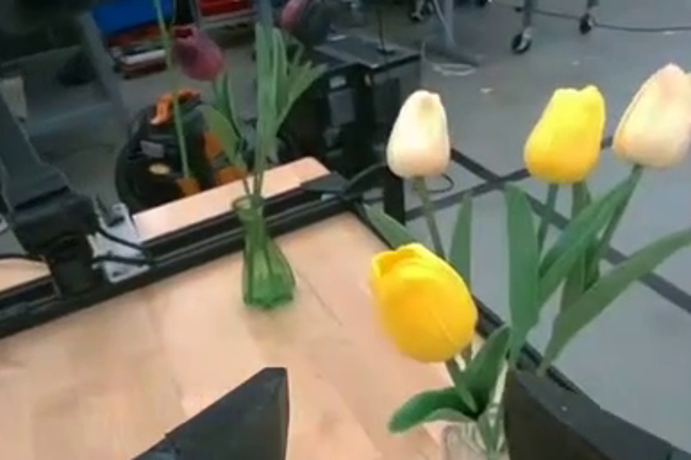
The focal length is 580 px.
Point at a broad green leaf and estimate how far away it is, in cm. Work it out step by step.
Pixel: (570, 321)
Edges: (547, 346), (680, 230)
Size in pixels = √((680 − 547)² + (346 − 230)²) = 176 px
Physical size ≈ 9.2 cm
Distance from the camera = focal length × physical size / size in pixels = 580 × 9.2 / 176 = 30.3 cm
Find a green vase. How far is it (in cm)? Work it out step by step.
Pixel: (268, 277)
Edges: (259, 200), (271, 308)
Size in pixels = √((271 − 259)² + (308 − 200)²) = 109 px
Physical size ≈ 12.4 cm
Distance from the camera = focal length × physical size / size in pixels = 580 × 12.4 / 109 = 66.0 cm
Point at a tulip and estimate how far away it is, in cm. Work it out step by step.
Pixel: (424, 298)
Edges: (405, 245), (444, 360)
Size in pixels = √((444 − 405)² + (360 − 245)²) = 121 px
Physical size ≈ 4.3 cm
Distance from the camera = focal length × physical size / size in pixels = 580 × 4.3 / 121 = 20.6 cm
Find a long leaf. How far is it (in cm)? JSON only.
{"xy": [524, 248], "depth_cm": 30.0}
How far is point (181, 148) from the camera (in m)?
1.787
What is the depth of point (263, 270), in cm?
63.6
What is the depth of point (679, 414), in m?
1.487
